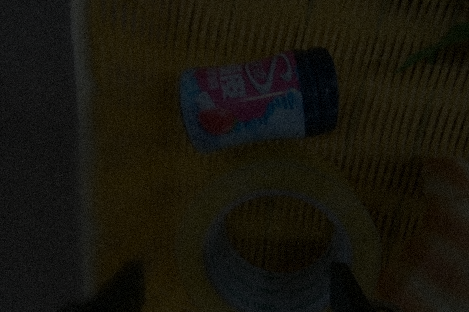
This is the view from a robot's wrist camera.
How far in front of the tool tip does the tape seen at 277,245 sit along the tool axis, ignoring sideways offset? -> 2.4 inches
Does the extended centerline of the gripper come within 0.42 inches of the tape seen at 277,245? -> nope
